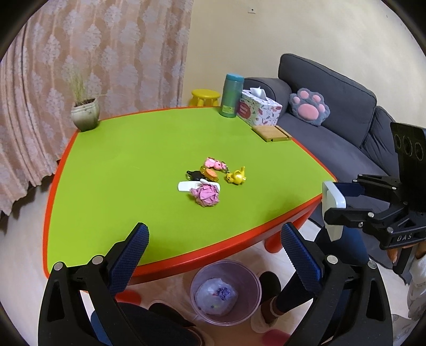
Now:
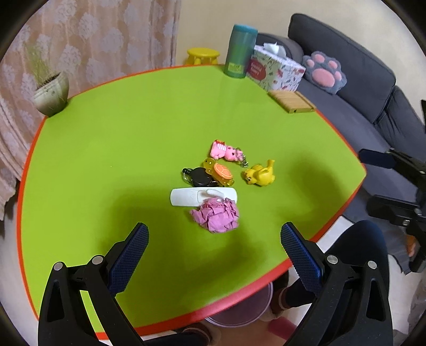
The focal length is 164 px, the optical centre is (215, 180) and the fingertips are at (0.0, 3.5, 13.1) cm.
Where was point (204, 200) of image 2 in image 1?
[199, 186]
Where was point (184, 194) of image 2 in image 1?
[187, 184]
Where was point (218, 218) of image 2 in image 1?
[205, 191]
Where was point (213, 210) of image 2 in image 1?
[203, 187]
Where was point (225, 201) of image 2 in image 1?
[211, 185]
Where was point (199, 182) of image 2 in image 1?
[196, 178]
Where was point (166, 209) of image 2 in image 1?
[174, 194]
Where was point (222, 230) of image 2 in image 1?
[208, 200]
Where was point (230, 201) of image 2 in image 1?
[214, 185]
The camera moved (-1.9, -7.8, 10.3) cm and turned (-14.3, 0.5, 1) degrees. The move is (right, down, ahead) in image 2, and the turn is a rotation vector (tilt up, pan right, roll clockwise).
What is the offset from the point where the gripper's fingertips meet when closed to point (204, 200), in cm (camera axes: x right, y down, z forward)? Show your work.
Match in image 1: (199, 186)
Lens distortion: small
With the camera's turn undone = (199, 186) rotated by (14.3, -0.5, -1) degrees = (197, 145)
Shift in y = 145 - 200 = -55 px
Pixels from centre = 145 - 180 = -35 px
Depth = (focal length * move down - pixels from centre * move ahead) / shift = (164 * (-7.8) - (-35) * 10.3) / (-55) = (-1279.2 - (-360.5)) / (-55) = -918.7 / (-55) = 16.7 cm
Right of the camera = (x - centre x) * depth / focal length = (204 - 215) * 16.7 / 164 = -1.1 cm
Down from the camera = (y - centre y) * depth / focal length = (200 - 180) * 16.7 / 164 = 2.0 cm
Offset = (right, down, depth) - fingertips = (-1.1, 2.0, 16.7) - (0.0, 3.5, 13.1) = (-1.1, -1.5, 3.6) cm
Is that point where the fingertips would close? no
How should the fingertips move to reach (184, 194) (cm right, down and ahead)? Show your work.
Match in image 1: (187, 184)
Lens distortion: small
With the camera's turn undone = (187, 184) rotated by (14.3, -0.5, -1) degrees = (185, 143)
Shift in y = 143 - 194 = -51 px
Pixels from centre = 143 - 180 = -37 px
Depth = (focal length * move down - pixels from centre * move ahead) / shift = (164 * (-7.8) - (-37) * 10.3) / (-51) = (-1279.2 - (-381.1)) / (-51) = -898.1 / (-51) = 17.6 cm
Right of the camera = (x - centre x) * depth / focal length = (184 - 215) * 17.6 / 164 = -3.3 cm
Down from the camera = (y - centre y) * depth / focal length = (194 - 180) * 17.6 / 164 = 1.5 cm
Offset = (right, down, depth) - fingertips = (-3.3, 1.5, 17.6) - (0.0, 3.5, 13.1) = (-3.3, -2.0, 4.5) cm
Is that point where the fingertips would close? no
